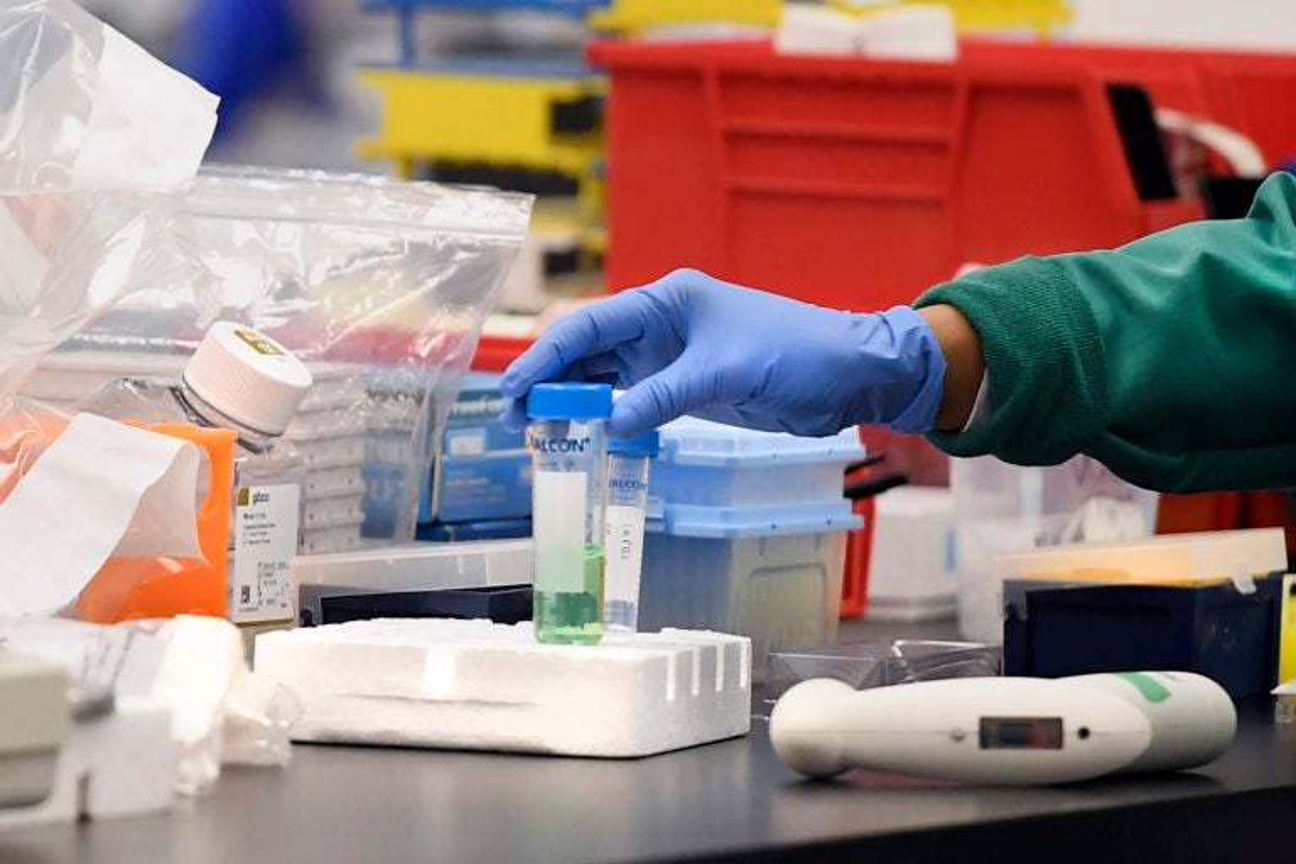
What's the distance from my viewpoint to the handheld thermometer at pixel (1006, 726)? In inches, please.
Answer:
It's roughly 50 inches from the lens.
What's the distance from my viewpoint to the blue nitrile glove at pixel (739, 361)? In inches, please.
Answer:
It's roughly 55 inches from the lens.
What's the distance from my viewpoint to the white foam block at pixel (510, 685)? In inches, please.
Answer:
It's roughly 51 inches from the lens.
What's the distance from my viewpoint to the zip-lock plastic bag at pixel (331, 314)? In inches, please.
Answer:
It's roughly 62 inches from the lens.
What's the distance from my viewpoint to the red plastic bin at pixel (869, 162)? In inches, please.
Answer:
It's roughly 81 inches from the lens.
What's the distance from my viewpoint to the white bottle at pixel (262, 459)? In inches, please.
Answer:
It's roughly 58 inches from the lens.
